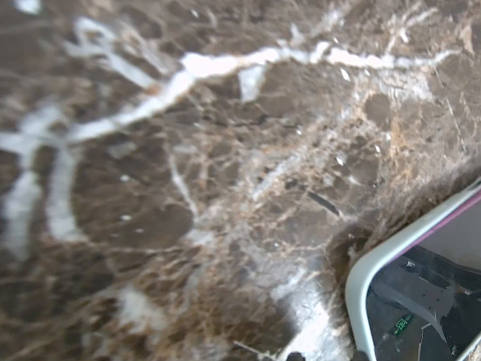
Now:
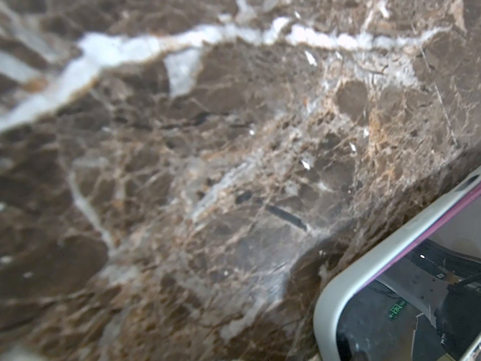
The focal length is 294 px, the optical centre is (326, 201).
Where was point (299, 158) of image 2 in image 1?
[334, 155]
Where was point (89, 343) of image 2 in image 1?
[177, 289]
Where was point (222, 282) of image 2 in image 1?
[273, 252]
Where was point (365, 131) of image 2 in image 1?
[387, 136]
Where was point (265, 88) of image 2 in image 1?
[310, 97]
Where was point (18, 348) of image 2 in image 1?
[130, 286]
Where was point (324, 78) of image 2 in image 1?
[355, 91]
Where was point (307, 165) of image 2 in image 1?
[340, 161]
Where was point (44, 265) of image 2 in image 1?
[151, 224]
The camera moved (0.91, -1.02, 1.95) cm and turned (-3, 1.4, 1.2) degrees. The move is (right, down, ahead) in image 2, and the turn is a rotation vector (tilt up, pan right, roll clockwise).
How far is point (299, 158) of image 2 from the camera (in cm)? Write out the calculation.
Match in image 1: (334, 155)
Lens distortion: small
With the camera's turn undone = (334, 155) rotated by (3, -1.4, -1.2) degrees = (326, 139)
Parallax in x = 326 - 299 = 27 px
Pixels from centre = 326 - 326 = 0 px
Depth = (focal length * move right - pixels from centre * move ahead) / parallax = (294 * 0.91 - 0 * 1.95) / 27 = (267.54 - 0) / 27 = 267.54 / 27 = 9.9 cm
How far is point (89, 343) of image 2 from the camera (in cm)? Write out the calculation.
Match in image 1: (177, 289)
Lens distortion: small, but non-square pixels can throw off triangulation
Depth: about 6.9 cm
